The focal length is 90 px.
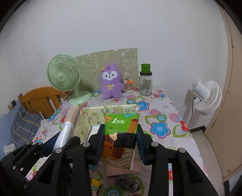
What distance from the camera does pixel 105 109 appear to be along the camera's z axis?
31.5 centimetres

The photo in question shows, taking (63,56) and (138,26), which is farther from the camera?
(138,26)

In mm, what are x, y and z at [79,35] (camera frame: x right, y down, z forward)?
(-279, -463, 465)

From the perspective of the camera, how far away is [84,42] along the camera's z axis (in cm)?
49.8

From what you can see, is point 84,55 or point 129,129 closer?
point 129,129

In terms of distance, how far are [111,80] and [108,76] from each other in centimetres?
3.5

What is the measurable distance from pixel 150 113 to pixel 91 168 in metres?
0.328

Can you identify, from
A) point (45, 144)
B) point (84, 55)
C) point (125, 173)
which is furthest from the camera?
point (84, 55)

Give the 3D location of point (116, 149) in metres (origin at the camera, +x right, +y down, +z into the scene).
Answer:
(-0.004, 0.050, 0.093)

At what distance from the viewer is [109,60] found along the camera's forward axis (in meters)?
0.571

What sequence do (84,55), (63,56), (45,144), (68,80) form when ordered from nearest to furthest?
(45,144) → (63,56) → (68,80) → (84,55)

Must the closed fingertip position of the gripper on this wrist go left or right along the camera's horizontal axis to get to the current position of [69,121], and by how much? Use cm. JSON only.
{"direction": "left", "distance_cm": 7.3}

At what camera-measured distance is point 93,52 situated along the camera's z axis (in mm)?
539

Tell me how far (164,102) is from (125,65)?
0.343 metres

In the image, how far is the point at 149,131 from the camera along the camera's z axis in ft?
1.057

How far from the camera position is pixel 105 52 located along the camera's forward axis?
541mm

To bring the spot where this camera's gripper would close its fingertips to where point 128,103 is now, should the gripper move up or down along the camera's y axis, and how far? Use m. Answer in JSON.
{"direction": "up", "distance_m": 0.036}

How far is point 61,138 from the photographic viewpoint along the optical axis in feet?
0.336

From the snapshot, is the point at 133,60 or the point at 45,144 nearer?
the point at 45,144

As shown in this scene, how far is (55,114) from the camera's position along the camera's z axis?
479mm

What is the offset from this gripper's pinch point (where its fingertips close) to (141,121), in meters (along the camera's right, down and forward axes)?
(0.085, 0.039, 0.242)

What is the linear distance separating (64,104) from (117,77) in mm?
409

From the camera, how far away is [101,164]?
229 mm

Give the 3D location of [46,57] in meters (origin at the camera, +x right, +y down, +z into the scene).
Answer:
(-0.613, -0.386, 0.518)

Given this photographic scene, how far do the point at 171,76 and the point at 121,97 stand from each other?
0.419m

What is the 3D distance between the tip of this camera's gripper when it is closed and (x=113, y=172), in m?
0.165

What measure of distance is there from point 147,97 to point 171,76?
292 mm
